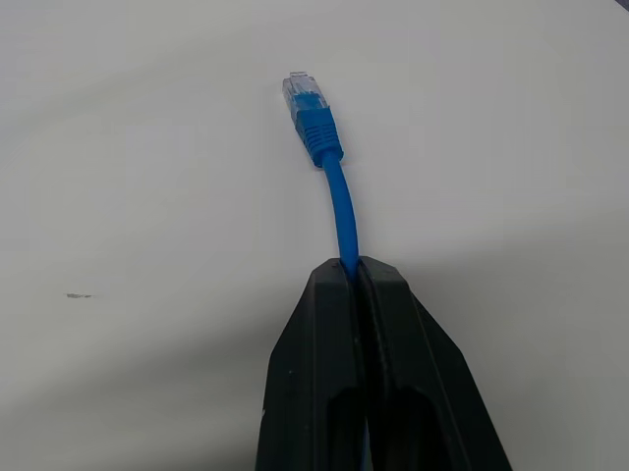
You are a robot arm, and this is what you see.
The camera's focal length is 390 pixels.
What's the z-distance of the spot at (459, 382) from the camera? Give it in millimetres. 62
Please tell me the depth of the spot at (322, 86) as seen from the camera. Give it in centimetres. 14.5
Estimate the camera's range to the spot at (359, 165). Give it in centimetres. 12.7
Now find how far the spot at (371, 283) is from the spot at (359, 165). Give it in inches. 2.3
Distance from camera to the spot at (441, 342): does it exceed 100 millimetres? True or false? False
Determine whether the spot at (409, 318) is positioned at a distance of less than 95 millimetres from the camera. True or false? True
